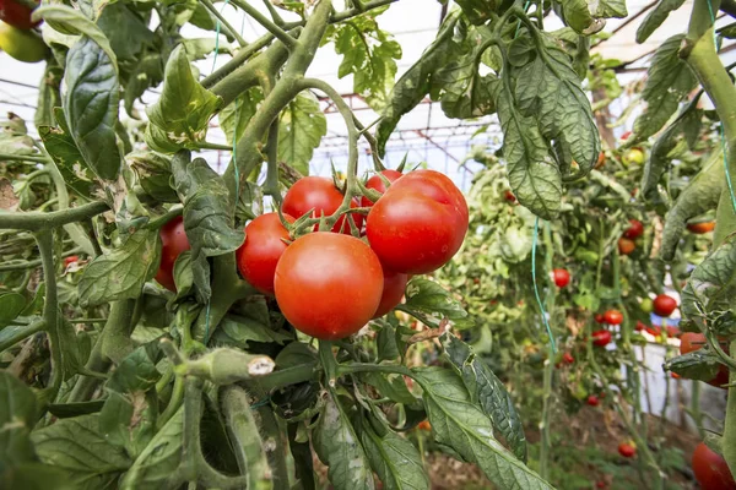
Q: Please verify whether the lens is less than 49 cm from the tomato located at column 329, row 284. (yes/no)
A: yes
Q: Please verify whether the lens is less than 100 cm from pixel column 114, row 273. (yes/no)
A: yes
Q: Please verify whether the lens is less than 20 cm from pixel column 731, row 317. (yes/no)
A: no
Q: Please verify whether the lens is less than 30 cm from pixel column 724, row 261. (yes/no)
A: no
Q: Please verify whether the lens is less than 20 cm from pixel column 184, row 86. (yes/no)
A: no
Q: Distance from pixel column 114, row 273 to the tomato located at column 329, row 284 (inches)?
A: 6.5 in
